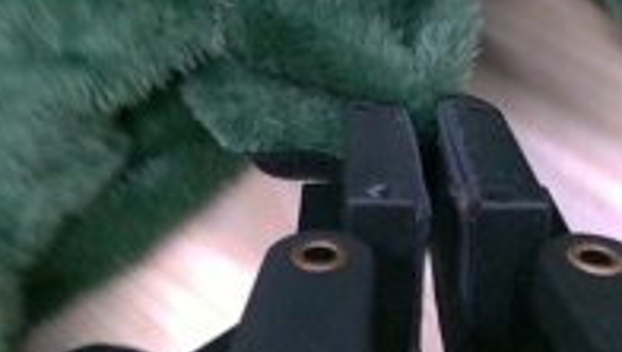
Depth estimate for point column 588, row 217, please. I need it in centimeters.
approx. 14.3 centimeters
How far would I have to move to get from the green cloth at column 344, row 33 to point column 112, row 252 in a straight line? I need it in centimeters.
approx. 6.5 centimeters
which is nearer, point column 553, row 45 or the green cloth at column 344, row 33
the green cloth at column 344, row 33
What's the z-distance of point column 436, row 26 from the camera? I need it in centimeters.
approx. 10.1 centimeters
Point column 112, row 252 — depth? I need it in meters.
approx. 0.134 meters
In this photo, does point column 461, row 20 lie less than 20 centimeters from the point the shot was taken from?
yes
